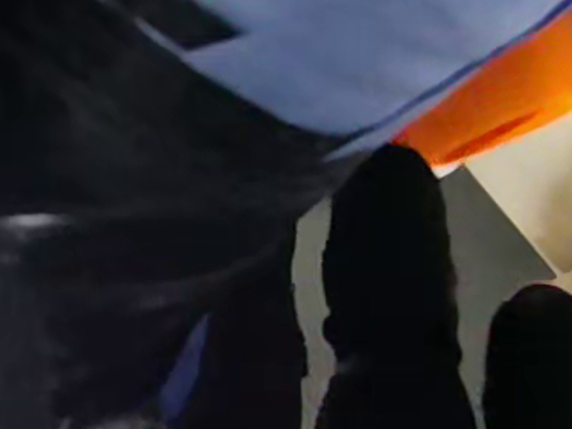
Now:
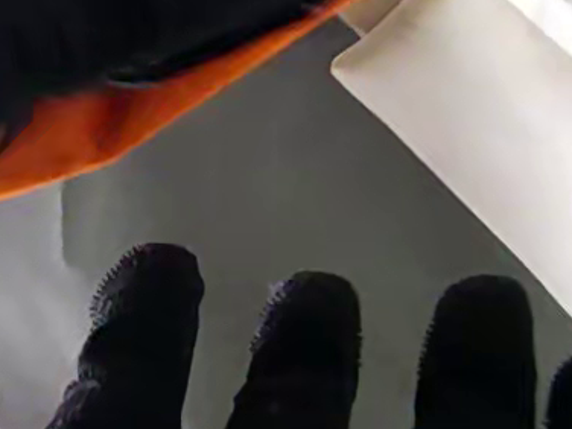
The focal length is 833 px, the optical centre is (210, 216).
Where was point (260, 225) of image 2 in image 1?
out of view
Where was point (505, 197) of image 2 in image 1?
out of view
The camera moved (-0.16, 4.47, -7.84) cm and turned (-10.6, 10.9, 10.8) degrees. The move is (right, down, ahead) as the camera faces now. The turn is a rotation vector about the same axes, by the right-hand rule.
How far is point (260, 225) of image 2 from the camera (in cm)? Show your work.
In image 1: out of view, so can't triangulate
Depth ≈ 70.5 cm
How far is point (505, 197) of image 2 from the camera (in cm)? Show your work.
In image 1: out of view, so can't triangulate
Depth ≈ 66.4 cm
